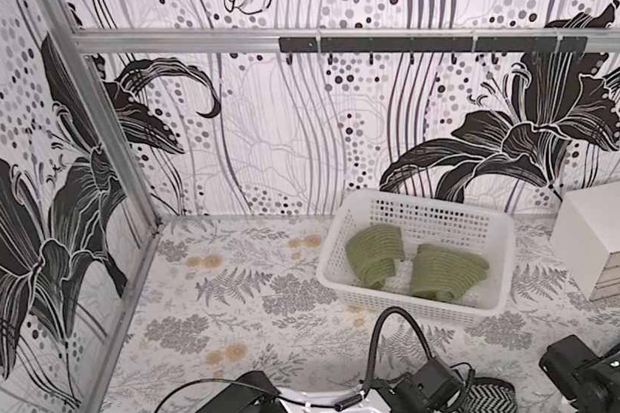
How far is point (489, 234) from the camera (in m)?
1.125
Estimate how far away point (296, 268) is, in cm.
114.8
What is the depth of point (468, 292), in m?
1.080
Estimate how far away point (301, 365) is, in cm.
100.5
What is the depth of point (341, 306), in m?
1.078
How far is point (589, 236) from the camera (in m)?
1.009
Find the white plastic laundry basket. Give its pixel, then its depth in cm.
(458, 257), 105.3 cm
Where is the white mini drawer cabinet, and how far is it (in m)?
(613, 239), 0.999 m
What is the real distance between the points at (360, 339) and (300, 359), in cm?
11.7
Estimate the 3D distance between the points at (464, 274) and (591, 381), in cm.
44.8
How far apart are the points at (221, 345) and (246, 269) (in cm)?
18.6
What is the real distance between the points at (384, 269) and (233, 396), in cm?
57.6
